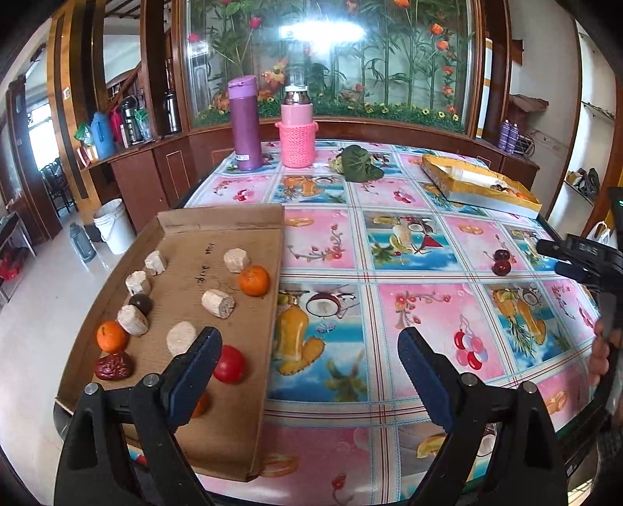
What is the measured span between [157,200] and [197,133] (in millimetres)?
515

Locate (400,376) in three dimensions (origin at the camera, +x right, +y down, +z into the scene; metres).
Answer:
(0.077, 0.097, 0.176)

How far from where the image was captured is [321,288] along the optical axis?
252mm

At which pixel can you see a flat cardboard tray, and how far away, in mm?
(234,222), 324 mm

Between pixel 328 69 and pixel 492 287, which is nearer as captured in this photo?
pixel 492 287

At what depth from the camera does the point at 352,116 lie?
3.942 feet

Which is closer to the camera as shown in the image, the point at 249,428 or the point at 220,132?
the point at 249,428

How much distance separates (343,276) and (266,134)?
125.9 cm

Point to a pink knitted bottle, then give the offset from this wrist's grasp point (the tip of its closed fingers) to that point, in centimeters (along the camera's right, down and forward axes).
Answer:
(298, 132), offset (-2.4, -30.5, 31.9)

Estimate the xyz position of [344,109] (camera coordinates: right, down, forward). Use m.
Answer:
(0.200, -0.888, 1.186)

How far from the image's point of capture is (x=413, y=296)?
242 millimetres

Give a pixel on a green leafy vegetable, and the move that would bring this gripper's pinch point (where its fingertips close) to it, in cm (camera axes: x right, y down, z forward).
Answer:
(358, 164), offset (9.8, -23.2, 31.7)

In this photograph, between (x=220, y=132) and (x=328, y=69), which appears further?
(x=220, y=132)

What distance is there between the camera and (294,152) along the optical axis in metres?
0.482

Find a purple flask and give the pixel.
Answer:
(245, 125)

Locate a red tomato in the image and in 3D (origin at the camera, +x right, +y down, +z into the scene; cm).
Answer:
(231,364), at (-5.9, 7.7, 16.1)

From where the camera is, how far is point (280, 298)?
0.796ft

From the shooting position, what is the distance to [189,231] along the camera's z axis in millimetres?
329

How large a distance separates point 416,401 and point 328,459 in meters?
0.083

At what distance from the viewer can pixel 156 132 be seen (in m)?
1.148

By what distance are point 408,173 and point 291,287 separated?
42.6 cm

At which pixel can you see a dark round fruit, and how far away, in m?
(141, 304), 0.208 m

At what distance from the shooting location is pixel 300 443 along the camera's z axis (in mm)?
138
